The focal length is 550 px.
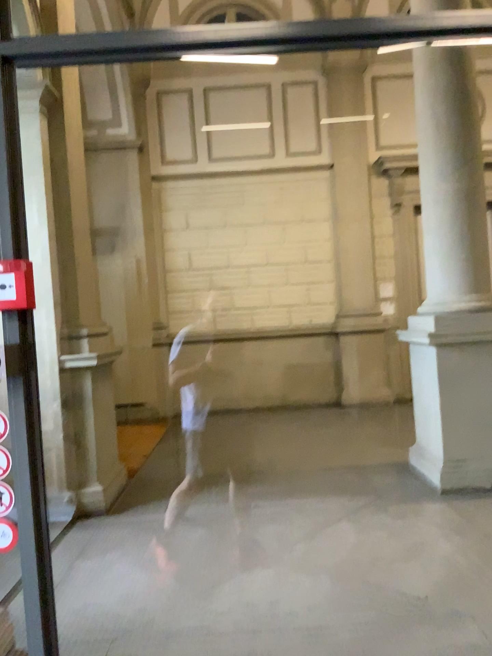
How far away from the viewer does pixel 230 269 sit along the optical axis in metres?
1.58

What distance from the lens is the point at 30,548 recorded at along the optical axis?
1.56m

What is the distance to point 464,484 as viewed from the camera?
14.2ft

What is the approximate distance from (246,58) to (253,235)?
0.52 m

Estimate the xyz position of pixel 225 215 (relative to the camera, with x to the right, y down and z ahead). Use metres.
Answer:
(-0.06, -0.32, 1.56)

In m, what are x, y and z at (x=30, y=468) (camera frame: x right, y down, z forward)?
(-0.62, 0.41, 1.55)

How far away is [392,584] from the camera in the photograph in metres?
3.00

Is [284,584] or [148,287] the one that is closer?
[148,287]

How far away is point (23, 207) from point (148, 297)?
17.0 inches

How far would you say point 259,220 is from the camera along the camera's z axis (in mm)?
1574

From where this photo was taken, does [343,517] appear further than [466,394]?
No

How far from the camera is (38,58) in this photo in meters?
1.53

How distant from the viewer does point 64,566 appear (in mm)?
3559

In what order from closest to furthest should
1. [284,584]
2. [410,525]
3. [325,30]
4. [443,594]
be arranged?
[325,30], [443,594], [284,584], [410,525]

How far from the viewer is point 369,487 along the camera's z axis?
4488mm

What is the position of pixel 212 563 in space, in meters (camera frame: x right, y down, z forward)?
(-0.22, 1.49, 3.43)

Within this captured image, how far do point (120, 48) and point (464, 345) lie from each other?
12.2 ft

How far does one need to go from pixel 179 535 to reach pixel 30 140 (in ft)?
10.1

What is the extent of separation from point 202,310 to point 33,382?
1.75 ft

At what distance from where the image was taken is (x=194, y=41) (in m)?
1.54

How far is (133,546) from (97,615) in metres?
0.83

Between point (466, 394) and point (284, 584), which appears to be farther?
point (466, 394)

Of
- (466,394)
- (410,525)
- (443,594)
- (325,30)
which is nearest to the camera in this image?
(325,30)
